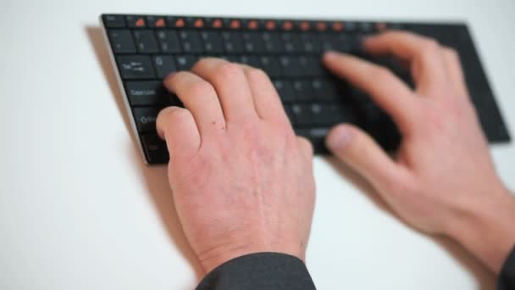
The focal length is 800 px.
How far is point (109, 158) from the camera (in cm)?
57.8
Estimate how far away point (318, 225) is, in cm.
62.4
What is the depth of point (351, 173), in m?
0.672
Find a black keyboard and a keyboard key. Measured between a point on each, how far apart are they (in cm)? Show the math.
Black keyboard: at (284, 69), depth ≈ 66.3 cm
Keyboard key: at (146, 93), depth ≈ 59.0 cm
Gap in the image plane ≈ 10.7 cm
Depth gap = 66.3 - 59.0 = 7.3 cm
Straight-line distance = √(gap in the image plane² + depth gap²) = √(10.7² + 7.3²) = 13.0 cm
